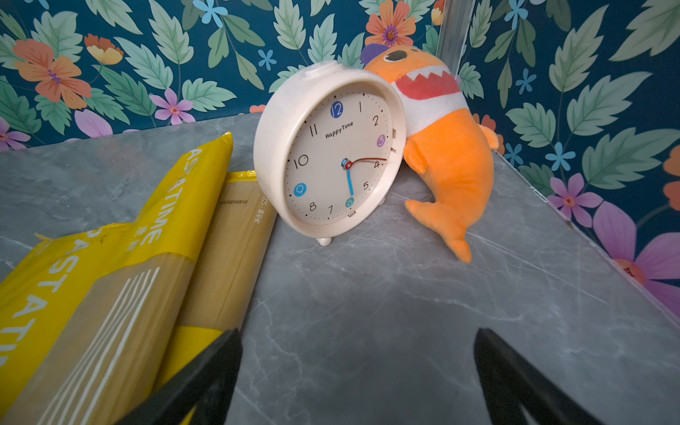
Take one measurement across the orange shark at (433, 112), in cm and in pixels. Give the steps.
Physical size ≈ 17.8 cm
Opposite edges: (414, 47), (468, 227)
Size in the image = √((468 − 414)² + (227 − 47)²) = 188 px
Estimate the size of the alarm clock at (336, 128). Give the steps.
Physical size ≈ 10.7 cm
Opposite edges: (289, 224), (365, 71)
Size in the image = √((365 − 289)² + (224 − 71)²) = 171 px
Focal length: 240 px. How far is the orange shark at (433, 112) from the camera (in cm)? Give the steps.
Distance = focal length × physical size ÷ size in the image = 240 × 17.8 ÷ 188 = 22.7 cm
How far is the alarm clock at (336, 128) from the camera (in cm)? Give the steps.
Distance = focal length × physical size ÷ size in the image = 240 × 10.7 ÷ 171 = 15.0 cm
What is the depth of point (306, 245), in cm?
21.8
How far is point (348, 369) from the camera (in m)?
0.155
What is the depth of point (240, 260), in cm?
18.3
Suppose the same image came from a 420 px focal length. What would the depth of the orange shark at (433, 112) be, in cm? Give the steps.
Distance = focal length × physical size ÷ size in the image = 420 × 17.8 ÷ 188 = 39.8 cm
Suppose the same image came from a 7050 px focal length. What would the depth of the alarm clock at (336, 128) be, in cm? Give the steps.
Distance = focal length × physical size ÷ size in the image = 7050 × 10.7 ÷ 171 = 441.1 cm
